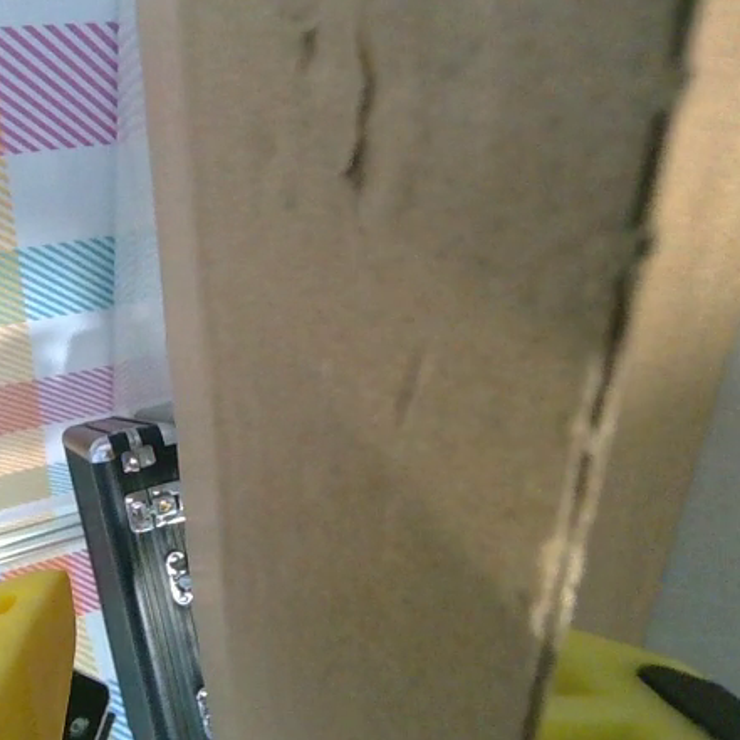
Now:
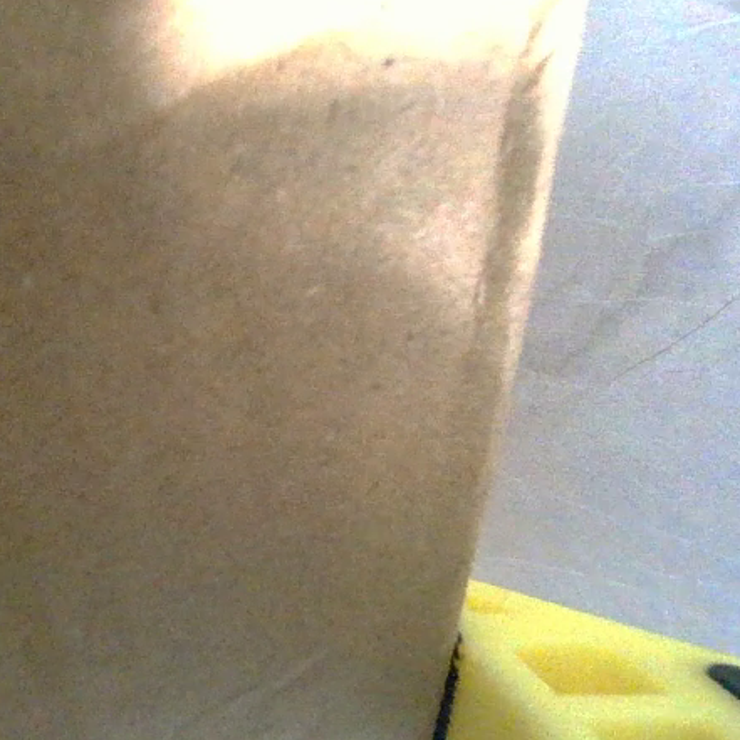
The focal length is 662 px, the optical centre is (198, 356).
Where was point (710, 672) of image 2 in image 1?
on the gripper
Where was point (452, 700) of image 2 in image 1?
on the gripper
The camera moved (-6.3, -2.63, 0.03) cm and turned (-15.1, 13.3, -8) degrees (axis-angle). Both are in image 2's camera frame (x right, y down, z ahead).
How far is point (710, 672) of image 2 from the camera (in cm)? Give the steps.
Match in image 1: it moves with the camera, so can't triangulate
Depth by eye: about 6.3 cm
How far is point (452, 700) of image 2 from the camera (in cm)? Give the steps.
Match in image 1: it moves with the camera, so can't triangulate
Depth by eye: about 7.0 cm
